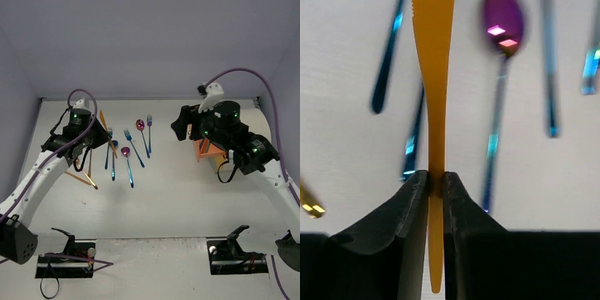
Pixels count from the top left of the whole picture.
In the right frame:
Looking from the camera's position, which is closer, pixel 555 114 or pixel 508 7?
pixel 508 7

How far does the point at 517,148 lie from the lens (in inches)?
11.59

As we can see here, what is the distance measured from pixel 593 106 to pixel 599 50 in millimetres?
51

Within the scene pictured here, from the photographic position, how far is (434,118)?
123mm

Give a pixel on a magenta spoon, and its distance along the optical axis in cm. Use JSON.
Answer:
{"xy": [504, 20], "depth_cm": 23.9}

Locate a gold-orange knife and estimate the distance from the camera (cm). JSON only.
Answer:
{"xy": [435, 36], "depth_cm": 10.7}

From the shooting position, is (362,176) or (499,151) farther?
(499,151)

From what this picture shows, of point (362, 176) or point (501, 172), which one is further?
point (501, 172)

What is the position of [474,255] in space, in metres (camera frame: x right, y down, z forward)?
(0.003, 0.013, 0.040)

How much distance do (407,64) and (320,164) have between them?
0.102 metres

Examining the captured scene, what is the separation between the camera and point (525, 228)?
326 mm

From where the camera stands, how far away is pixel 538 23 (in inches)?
10.37

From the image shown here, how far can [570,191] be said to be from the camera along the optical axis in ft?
1.071

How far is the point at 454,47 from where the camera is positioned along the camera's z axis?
25.0 cm

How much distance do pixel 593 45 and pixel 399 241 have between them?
272 mm

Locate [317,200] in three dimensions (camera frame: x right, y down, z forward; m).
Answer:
(-0.106, 0.040, 0.257)

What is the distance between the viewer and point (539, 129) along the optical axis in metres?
0.295

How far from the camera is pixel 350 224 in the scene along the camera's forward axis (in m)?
0.272

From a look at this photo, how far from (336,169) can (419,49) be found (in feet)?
0.565
